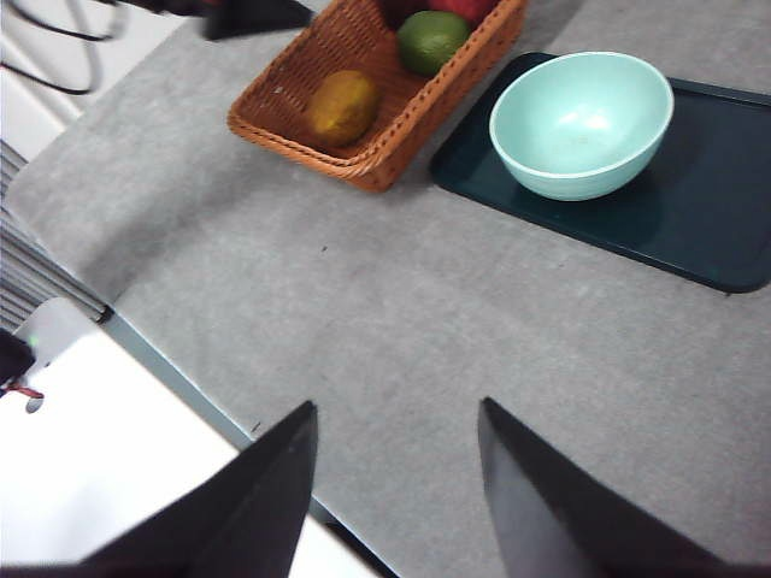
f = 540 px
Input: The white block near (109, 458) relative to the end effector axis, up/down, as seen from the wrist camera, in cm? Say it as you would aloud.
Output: Down by twenty-one centimetres
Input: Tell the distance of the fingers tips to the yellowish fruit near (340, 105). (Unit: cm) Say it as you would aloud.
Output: Forty-one centimetres
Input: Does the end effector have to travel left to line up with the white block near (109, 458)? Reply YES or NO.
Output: YES
